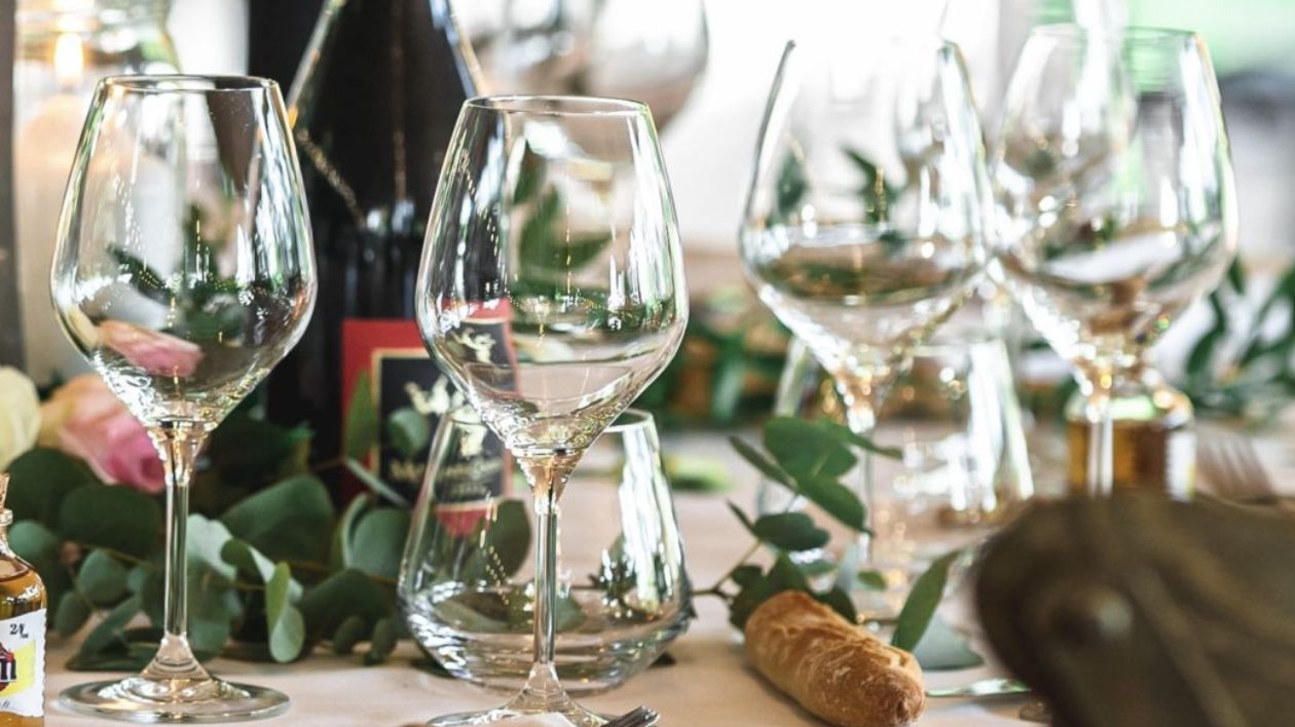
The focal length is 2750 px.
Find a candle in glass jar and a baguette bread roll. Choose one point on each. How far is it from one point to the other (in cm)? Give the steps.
Candle in glass jar: at (43, 211), depth ~ 120.3 cm
Baguette bread roll: at (834, 664), depth ~ 96.7 cm
Gap in the image plane ~ 37.9 cm
Depth gap = 120.3 - 96.7 = 23.6 cm
Straight-line distance = sqrt(gap in the image plane**2 + depth gap**2) = sqrt(37.9**2 + 23.6**2) = 44.6 cm
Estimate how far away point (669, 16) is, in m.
1.759
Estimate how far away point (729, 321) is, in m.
1.749
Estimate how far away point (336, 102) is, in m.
1.266
